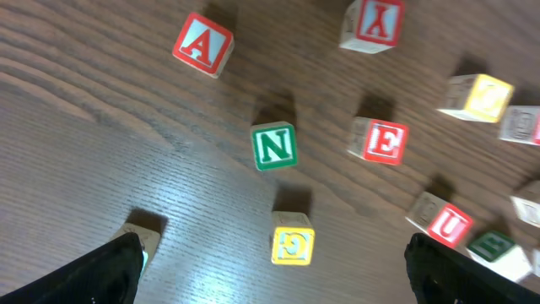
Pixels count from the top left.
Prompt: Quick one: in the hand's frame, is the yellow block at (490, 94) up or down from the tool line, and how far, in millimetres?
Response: up by 22 mm

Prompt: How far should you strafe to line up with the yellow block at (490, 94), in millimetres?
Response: right by 162 mm

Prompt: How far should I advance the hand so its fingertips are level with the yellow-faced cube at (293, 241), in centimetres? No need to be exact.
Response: 9 cm

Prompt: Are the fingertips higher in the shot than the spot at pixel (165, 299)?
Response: yep

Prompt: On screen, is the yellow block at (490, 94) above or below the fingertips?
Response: above

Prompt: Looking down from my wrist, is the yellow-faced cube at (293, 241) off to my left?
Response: nope

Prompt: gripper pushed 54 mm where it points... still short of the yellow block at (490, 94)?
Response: yep

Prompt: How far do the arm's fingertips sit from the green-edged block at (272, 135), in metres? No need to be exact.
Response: 0.10 m

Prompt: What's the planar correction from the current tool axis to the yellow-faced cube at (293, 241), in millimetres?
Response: right by 17 mm, down by 80 mm

